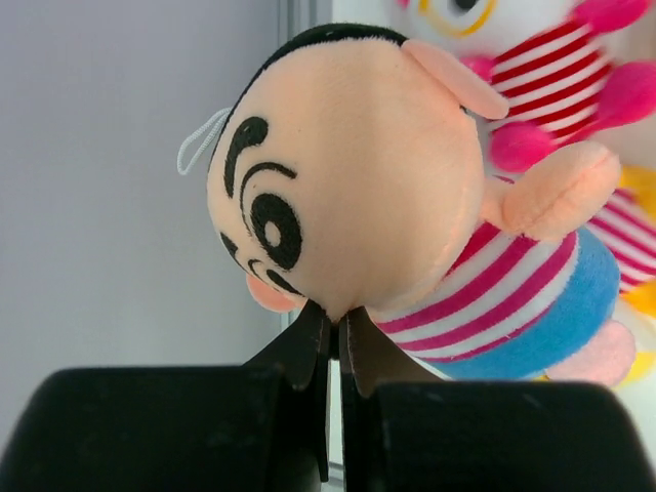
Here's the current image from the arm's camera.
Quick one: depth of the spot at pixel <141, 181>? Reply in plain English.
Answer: From the viewpoint of this photo, the spot at pixel <141, 181> is 28.5 centimeters away.
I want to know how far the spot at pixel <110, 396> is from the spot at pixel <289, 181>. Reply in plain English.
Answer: The distance of the spot at pixel <110, 396> from the spot at pixel <289, 181> is about 7.8 centimeters.
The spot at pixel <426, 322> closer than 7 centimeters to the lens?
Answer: no
